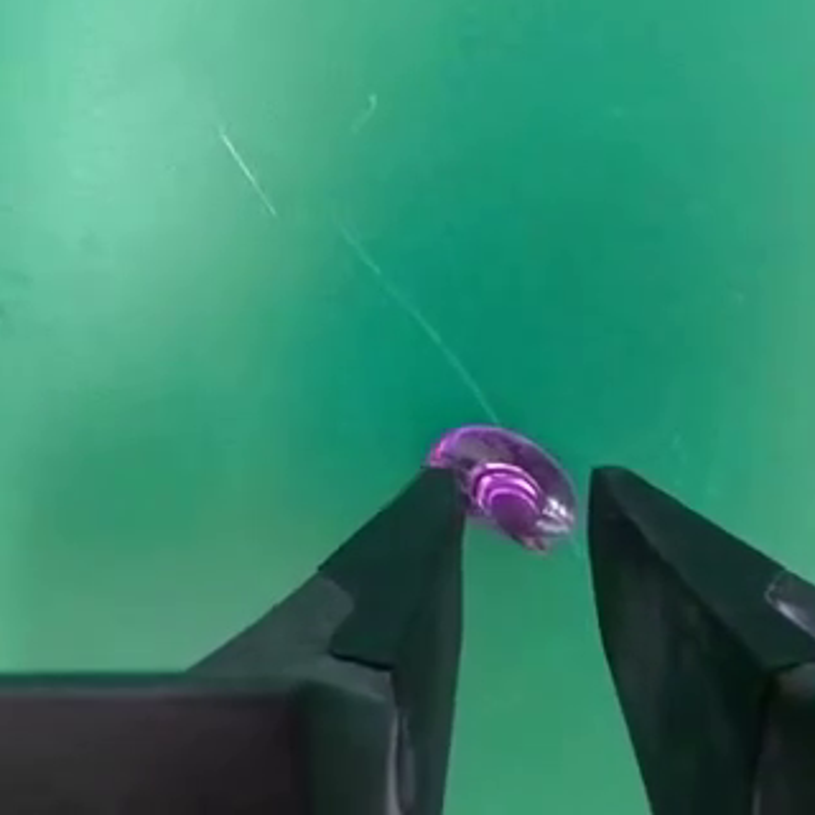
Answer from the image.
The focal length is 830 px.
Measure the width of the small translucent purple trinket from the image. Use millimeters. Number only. 13
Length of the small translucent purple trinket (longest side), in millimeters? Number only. 22
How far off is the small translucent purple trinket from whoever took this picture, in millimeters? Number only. 116
